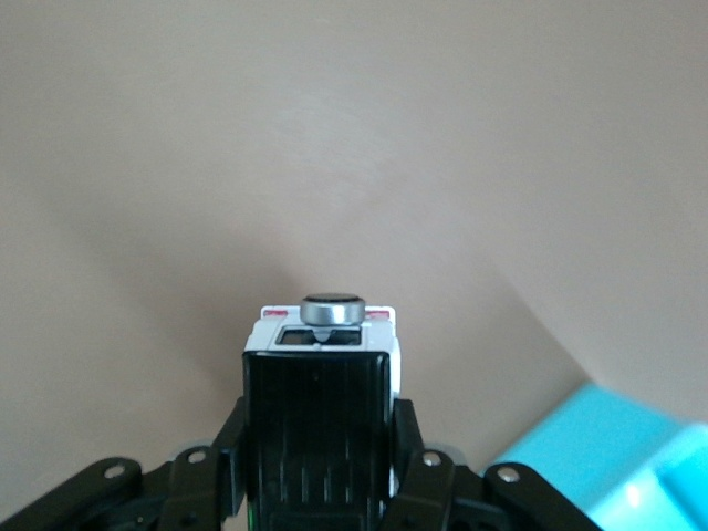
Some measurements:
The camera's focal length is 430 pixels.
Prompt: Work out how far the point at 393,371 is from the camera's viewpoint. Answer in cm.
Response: 13.8 cm.

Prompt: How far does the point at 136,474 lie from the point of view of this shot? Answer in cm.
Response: 10.8 cm.

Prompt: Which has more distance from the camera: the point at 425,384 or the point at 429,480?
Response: The point at 425,384.

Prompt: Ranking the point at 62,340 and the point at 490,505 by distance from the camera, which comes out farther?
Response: The point at 62,340.

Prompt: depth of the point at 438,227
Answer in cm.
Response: 33.0 cm.

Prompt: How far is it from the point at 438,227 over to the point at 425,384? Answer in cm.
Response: 12.5 cm.

